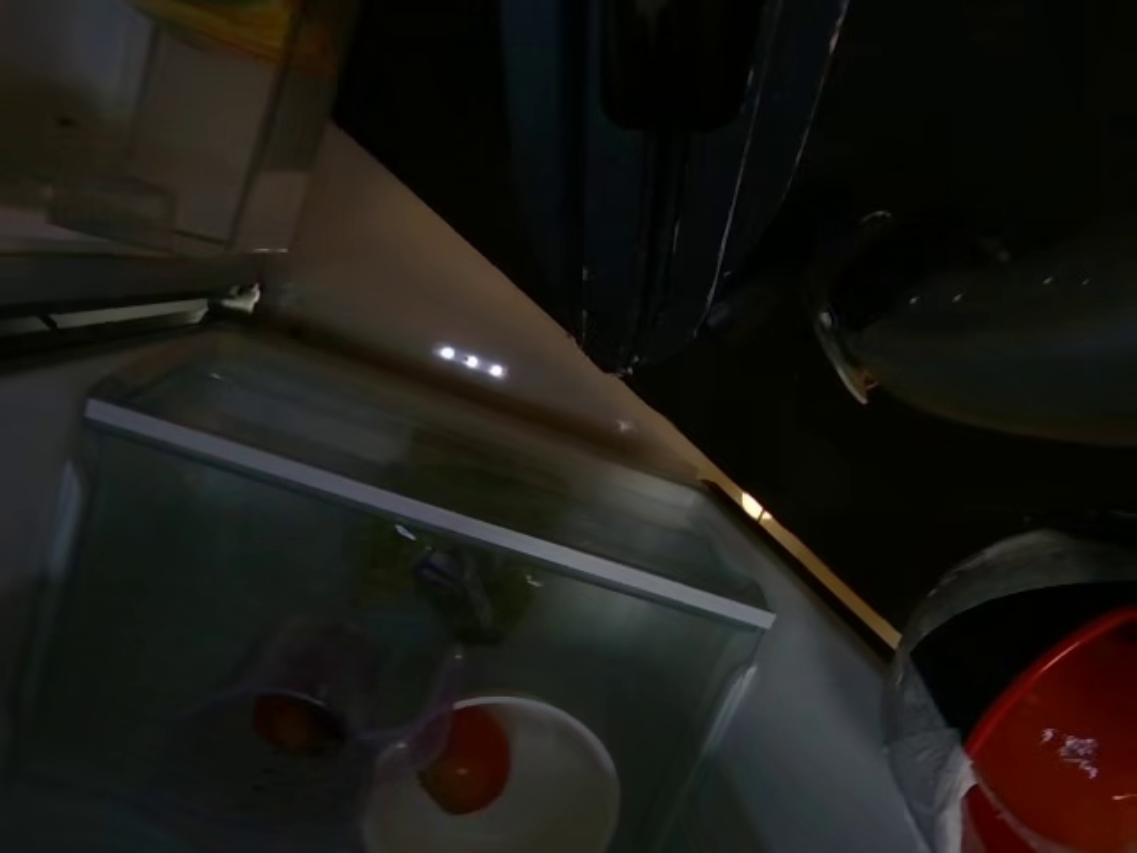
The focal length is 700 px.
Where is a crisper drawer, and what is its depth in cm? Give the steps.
Pixel: (262, 489)
Opposite edges: (55, 555), (726, 720)
Size in pixels = sqrt((726 - 55)^2 + (720 - 555)^2) = 691 px
Actual size: about 47.0 cm
Depth = focal length * actual size / size in pixels = 700 * 47.0 / 691 = 47.6 cm
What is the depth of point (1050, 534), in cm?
22.4
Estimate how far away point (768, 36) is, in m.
0.063
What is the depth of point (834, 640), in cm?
45.3
